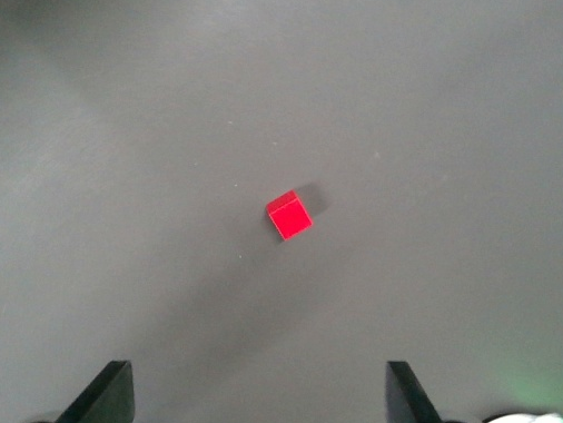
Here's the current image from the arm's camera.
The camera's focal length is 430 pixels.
Query: By how much does the camera's distance to the spot at pixel [1, 369] exceed its distance to the spot at pixel [185, 3]?
Result: Roughly 3.2 in.
Query: By how much does the camera's distance to the spot at pixel [438, 325] exceed its distance to the spot at pixel [428, 38]?
Result: Roughly 4.0 in.
Query: Looking at this photo, what's the depth of the spot at pixel [246, 217]?
Result: Roughly 19.1 in.
Query: Report the depth value at the spot at pixel [273, 364].
Result: Roughly 21.4 in.
